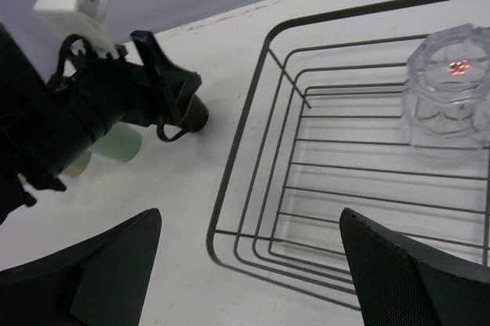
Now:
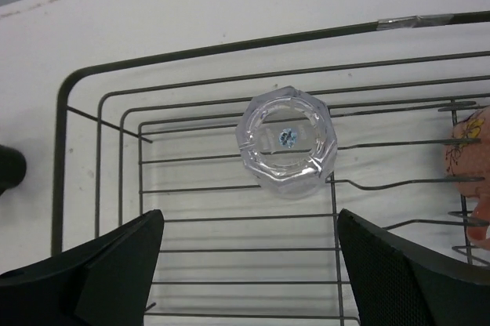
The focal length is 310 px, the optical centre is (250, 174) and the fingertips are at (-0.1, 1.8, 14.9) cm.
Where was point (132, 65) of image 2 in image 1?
[326, 19]
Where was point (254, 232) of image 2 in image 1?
[393, 185]
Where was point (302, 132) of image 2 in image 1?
[472, 66]
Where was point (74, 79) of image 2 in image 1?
[280, 29]
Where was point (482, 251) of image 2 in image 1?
out of view
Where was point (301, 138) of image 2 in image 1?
[470, 70]
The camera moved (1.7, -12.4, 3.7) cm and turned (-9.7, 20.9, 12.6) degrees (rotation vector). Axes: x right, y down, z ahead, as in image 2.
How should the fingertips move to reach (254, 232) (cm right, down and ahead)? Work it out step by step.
Match in image 1: (393, 185)
Lens distortion: small
Without the rotation = (393, 185) rotated by (9.7, -20.9, -12.6) degrees = (266, 116)
Shift in y = 116 - 232 = -116 px
Pixels from centre = 116 - 174 = -58 px
Depth = (focal length × move down - pixels from centre × move ahead) / shift = (310 × (-12.4) - (-58) × 3.7) / (-116) = (-3844 - (-214.6)) / (-116) = -3629.4 / (-116) = 31.3 cm
Right of the camera = (x - centre x) × depth / focal length = (254 - 250) × 31.3 / 310 = 0.4 cm
Down from the camera = (y - centre y) × depth / focal length = (232 - 174) × 31.3 / 310 = 5.9 cm
Offset = (right, down, depth) - fingertips = (0.4, 5.9, 31.3) - (-0.1, 1.8, 14.9) = (0.5, 4.1, 16.4) cm
Between the fingers? no
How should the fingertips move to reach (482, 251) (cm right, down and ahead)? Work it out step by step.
Match in image 1: out of view, so can't triangulate
Depth ≈ 26.6 cm
Right of the camera ≈ 20.2 cm
Down from the camera ≈ 6.8 cm
Offset = (right, down, depth) - fingertips = (20.2, 6.8, 26.6) - (-0.1, 1.8, 14.9) = (20.3, 5.0, 11.7) cm
Between the fingers? no
